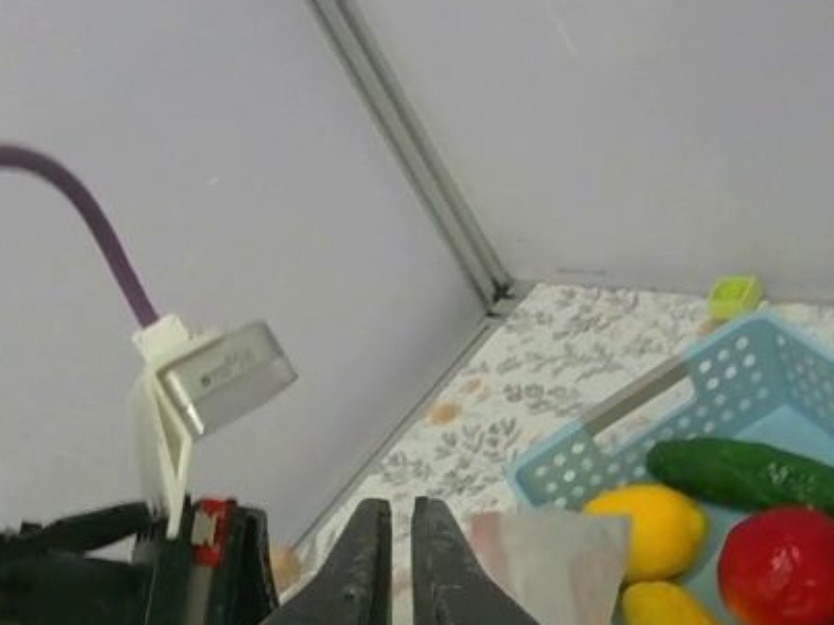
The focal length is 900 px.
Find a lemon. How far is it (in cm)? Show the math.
Pixel: (666, 513)
Opposite edges: (628, 486), (680, 572)
Size in the image = sqrt((680 - 628)^2 + (572 - 486)^2) = 100 px
Actual size: about 6.1 cm
Depth = focal length * actual size / size in the image = 900 * 6.1 / 100 = 54.9 cm
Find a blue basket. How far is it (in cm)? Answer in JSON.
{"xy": [783, 395], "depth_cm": 63.1}
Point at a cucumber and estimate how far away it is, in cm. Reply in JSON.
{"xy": [739, 474], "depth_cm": 56.8}
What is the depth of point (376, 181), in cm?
89.3
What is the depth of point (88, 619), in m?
0.26
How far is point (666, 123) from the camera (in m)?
0.69
